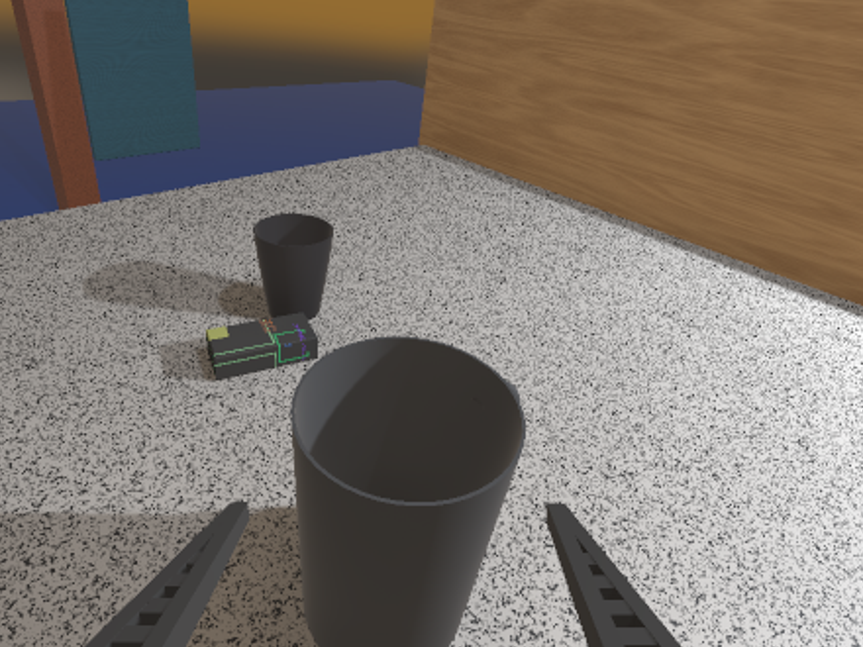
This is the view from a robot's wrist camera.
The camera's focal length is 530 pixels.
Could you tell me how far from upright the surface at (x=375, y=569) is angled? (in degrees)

3

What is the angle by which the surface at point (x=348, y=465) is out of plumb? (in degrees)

2

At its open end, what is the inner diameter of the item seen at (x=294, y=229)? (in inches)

2.2

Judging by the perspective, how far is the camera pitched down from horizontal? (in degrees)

34

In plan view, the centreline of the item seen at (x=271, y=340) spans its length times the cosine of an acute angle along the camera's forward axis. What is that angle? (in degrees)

56

